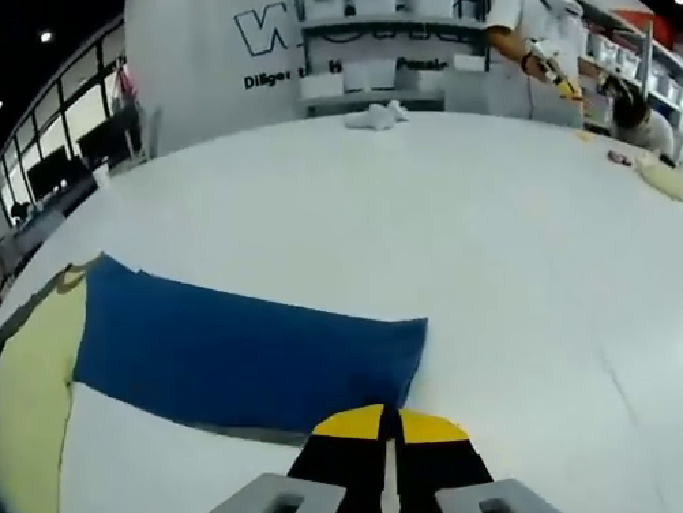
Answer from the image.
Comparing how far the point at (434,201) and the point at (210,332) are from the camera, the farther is the point at (434,201).
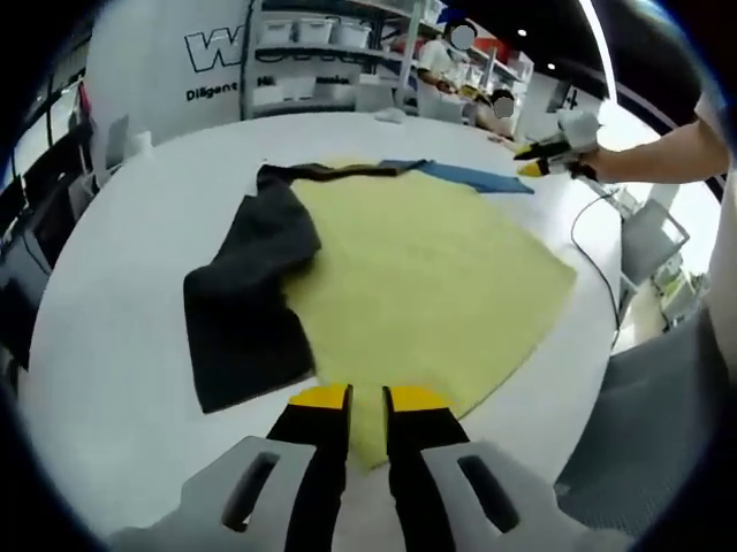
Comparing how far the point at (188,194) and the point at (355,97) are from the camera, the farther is the point at (355,97).
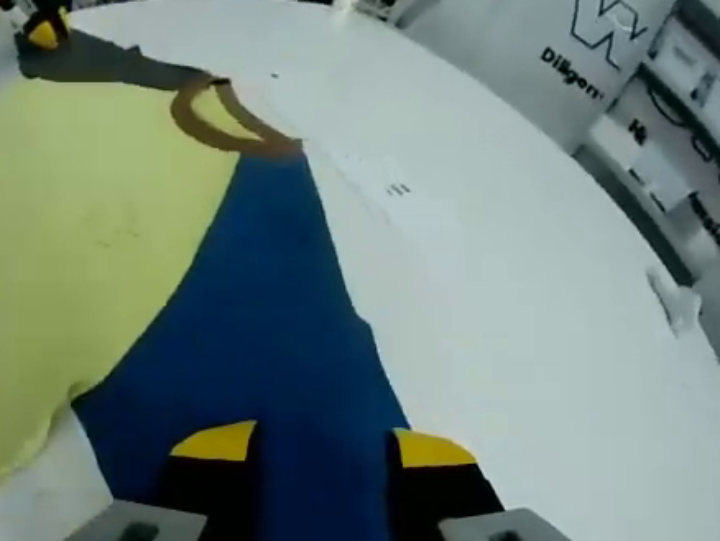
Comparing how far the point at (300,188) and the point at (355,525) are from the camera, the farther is the point at (300,188).
